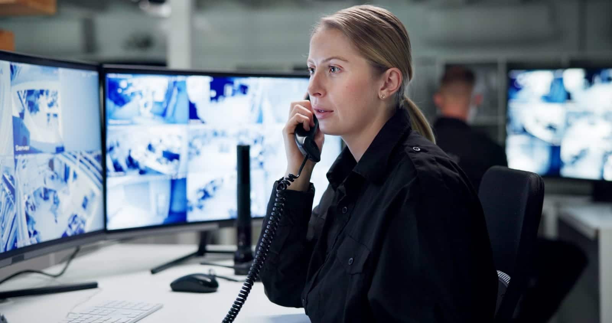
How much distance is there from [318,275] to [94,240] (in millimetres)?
751

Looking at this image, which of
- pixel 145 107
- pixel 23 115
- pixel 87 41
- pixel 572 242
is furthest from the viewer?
pixel 87 41

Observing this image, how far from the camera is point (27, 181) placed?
1396mm

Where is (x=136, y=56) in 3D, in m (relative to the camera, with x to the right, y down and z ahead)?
(-2.19, -1.36, 7.30)

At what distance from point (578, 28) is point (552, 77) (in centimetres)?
271

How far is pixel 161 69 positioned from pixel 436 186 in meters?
0.99

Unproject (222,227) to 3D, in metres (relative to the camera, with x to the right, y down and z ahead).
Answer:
(-0.27, 0.21, 1.81)

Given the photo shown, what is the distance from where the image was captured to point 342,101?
1221 millimetres

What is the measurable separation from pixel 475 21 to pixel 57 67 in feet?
18.2

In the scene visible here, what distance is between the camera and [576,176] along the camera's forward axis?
3.55m

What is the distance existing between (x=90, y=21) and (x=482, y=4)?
4.96m

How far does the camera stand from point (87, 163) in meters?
1.58

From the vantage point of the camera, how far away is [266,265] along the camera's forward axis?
4.60ft

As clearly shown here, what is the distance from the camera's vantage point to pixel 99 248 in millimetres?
2072

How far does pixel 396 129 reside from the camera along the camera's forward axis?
121 cm

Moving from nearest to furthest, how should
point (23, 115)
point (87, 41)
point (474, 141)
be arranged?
point (23, 115), point (474, 141), point (87, 41)

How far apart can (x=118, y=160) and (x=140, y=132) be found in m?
0.10

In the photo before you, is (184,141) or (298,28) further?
(298,28)

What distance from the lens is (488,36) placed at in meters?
6.21

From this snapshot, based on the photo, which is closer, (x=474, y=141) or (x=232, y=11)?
(x=474, y=141)

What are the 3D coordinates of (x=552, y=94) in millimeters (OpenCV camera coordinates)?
(1643, -445, 3758)

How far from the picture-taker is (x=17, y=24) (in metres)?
7.92

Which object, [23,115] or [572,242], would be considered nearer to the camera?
[23,115]
